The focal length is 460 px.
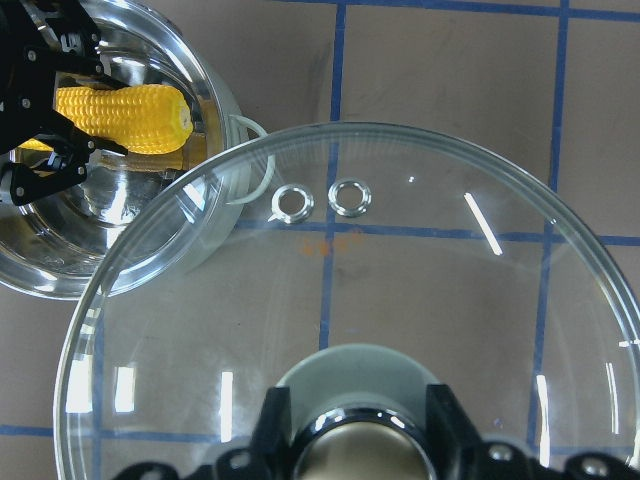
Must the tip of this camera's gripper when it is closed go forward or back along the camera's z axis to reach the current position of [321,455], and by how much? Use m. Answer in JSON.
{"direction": "back", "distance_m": 0.031}

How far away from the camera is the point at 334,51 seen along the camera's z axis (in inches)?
18.94

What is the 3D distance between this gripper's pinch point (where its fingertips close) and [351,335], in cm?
30.4

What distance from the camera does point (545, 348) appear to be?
17.83 inches

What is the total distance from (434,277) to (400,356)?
339 mm

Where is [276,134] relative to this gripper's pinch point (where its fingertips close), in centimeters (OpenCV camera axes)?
(-3.1, -10.2, 2.8)

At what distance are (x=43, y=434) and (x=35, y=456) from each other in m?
0.027

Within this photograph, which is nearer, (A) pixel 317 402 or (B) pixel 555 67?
(A) pixel 317 402

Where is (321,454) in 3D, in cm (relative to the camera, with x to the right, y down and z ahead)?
(-0.1, 6.1, 12.8)

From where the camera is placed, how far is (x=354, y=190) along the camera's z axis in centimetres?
23.5

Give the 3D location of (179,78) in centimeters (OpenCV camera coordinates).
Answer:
(-12.5, -13.5, 39.3)

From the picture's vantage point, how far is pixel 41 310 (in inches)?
19.41

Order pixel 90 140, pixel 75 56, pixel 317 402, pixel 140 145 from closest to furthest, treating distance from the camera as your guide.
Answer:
1. pixel 317 402
2. pixel 75 56
3. pixel 90 140
4. pixel 140 145

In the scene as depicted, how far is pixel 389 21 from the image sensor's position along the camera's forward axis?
1.575ft

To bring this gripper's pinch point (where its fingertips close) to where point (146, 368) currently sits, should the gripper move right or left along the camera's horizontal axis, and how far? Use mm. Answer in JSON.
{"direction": "left", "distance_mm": 100}

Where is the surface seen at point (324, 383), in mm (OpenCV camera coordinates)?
(-1, 47, 149)

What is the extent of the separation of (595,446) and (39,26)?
0.489 meters

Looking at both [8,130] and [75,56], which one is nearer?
[8,130]

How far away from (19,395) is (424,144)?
1.732ft

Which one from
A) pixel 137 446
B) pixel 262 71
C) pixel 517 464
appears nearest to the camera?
pixel 517 464

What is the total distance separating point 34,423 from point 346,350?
503mm

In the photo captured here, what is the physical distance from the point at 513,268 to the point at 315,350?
0.228 metres

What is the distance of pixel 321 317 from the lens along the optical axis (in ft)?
1.419

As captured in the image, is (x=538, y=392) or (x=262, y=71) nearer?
(x=538, y=392)

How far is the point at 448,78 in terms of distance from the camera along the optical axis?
485 mm

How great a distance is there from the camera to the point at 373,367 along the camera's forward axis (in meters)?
0.151

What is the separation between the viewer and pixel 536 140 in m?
0.491
